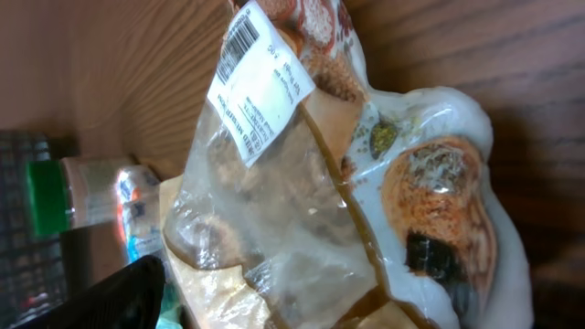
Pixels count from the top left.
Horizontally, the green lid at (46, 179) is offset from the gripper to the left.
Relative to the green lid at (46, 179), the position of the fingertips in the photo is lower.
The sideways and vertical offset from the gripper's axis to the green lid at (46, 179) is 0.22 m to the left and 0.05 m down.
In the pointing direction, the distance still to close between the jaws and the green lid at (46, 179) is 0.16 m.
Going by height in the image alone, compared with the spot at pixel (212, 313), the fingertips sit higher.
